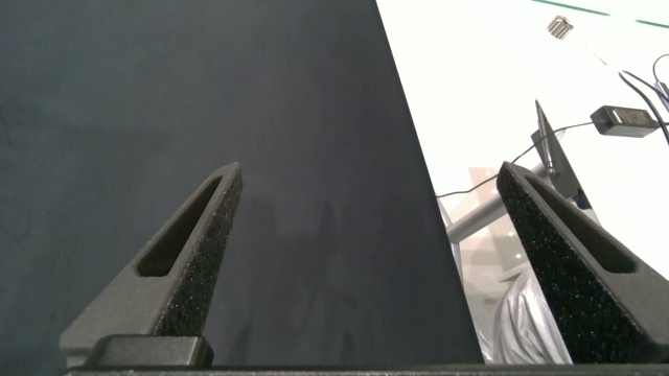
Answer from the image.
Question: Work out how far point (614,213) is from the camera's viewpoint. Measure in centimetres. Tell me briefly.
Answer: Roughly 55.5 cm.

Question: What depth does the camera see point (122,281) at? Measure in centimetres. Tell me briefly.
Answer: 7.5 cm from the camera.

Question: How long would a straight line from point (318,106) to point (529,311) be? Measure in centimetres. Answer in a sentence.
Answer: The distance is about 70.8 cm.

